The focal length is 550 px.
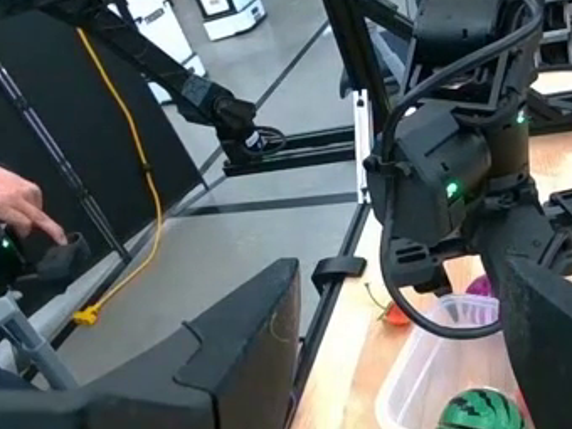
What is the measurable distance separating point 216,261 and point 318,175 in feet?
2.041

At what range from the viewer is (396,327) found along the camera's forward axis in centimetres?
50.5

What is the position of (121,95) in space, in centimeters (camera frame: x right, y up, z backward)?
(-72.0, 53.4, -248.2)

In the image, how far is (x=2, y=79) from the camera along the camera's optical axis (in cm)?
211.0

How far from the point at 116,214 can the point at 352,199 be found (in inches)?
42.11

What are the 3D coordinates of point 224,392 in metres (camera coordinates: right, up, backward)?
(-0.007, -0.020, -0.063)

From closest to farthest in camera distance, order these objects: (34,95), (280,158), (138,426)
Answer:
(138,426)
(280,158)
(34,95)

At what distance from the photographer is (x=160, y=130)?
8.688 feet

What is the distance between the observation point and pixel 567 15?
200.7 cm

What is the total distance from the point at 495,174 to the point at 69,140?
224.3 centimetres

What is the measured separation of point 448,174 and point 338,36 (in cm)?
41.2

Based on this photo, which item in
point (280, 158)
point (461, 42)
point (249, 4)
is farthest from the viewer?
point (249, 4)

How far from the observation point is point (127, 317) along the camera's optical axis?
2142 millimetres

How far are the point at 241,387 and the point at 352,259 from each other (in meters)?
0.531

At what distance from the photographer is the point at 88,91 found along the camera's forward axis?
2.368 metres

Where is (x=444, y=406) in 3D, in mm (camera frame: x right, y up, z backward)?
(116, -139, -391)

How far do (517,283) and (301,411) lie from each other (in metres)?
0.413

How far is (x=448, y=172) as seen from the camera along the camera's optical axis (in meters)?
0.304

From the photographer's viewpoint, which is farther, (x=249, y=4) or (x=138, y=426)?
(x=249, y=4)

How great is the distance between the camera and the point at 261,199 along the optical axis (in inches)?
98.35

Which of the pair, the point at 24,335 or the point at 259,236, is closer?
the point at 24,335

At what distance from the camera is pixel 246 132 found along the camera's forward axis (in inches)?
32.60

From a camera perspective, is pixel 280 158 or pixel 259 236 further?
pixel 259 236
